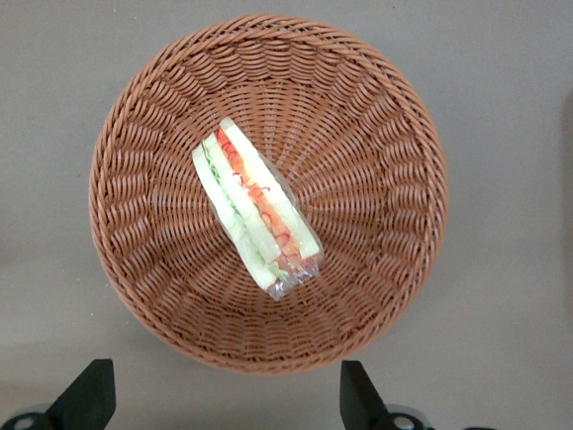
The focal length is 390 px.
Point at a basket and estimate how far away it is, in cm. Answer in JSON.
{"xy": [375, 128], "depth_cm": 32.7}
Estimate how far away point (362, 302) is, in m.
0.347
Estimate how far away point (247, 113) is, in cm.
33.3
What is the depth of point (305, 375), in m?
0.403
